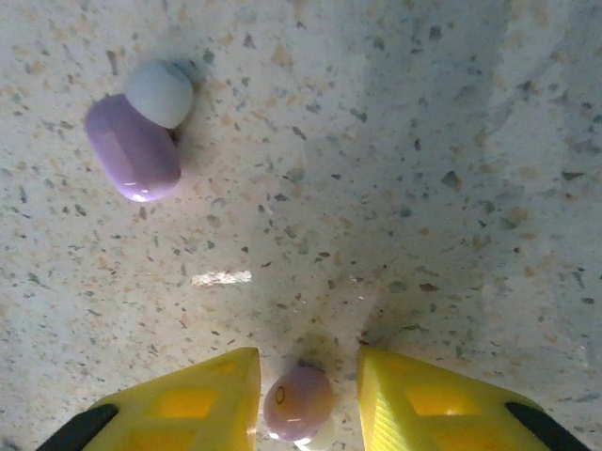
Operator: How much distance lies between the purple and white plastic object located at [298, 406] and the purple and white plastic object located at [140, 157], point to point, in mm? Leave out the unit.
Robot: 63
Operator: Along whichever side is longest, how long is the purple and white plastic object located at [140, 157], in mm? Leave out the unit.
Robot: 21
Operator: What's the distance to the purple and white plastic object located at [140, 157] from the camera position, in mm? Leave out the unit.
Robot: 69
